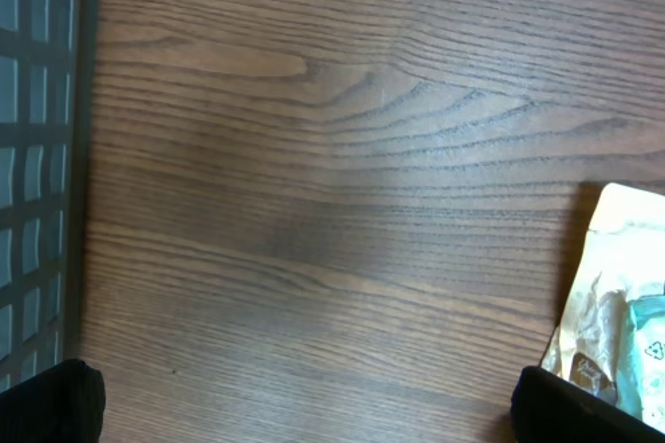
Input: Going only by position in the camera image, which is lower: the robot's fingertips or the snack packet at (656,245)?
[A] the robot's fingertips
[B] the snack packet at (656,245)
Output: [A]
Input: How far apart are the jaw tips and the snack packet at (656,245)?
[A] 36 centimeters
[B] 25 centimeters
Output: [B]
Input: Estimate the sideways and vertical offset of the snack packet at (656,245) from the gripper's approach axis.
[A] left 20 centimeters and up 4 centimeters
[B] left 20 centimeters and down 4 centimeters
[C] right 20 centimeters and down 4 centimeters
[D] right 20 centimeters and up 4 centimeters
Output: [C]
